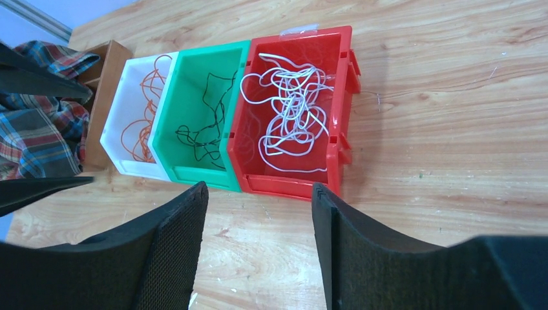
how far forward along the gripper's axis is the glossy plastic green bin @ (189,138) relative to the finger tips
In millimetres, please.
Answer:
Still 197 millimetres.
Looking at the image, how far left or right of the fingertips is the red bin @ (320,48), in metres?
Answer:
It's 0.060 metres to the right.
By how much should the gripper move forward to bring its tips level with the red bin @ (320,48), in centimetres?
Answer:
That'd be 20.7 centimetres.
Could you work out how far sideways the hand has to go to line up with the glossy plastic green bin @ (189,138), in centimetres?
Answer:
11.5 centimetres to the left or so.
